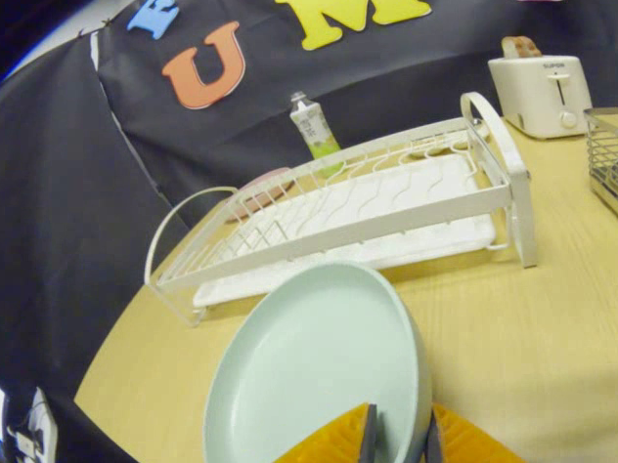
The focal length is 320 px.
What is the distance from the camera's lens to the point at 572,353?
120mm

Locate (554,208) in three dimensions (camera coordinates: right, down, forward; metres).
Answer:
(0.243, -0.039, 0.250)

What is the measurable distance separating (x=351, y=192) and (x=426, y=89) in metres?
0.467

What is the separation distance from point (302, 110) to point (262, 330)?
1.553ft

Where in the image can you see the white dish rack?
(367, 209)

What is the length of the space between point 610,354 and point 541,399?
0.057 metres

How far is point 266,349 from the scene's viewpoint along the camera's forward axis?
0.748ft

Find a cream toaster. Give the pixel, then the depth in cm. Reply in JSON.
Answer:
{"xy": [540, 93], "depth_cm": 33.2}

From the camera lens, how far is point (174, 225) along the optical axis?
117.0 centimetres

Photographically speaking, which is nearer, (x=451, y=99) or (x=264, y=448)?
(x=264, y=448)

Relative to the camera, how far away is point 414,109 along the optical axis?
2.397ft

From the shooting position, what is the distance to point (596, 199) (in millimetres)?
228

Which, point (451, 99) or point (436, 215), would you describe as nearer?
point (436, 215)

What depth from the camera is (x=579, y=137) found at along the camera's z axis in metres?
0.377

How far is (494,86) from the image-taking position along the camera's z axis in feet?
1.993

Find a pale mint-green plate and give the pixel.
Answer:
(309, 366)

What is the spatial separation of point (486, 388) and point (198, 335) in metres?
0.331

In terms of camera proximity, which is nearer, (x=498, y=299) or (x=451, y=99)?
(x=498, y=299)

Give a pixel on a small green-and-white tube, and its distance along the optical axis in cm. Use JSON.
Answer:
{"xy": [314, 128], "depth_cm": 57.7}

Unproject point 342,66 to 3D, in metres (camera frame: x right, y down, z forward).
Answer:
(0.045, -0.509, 0.730)

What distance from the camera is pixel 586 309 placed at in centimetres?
14.0
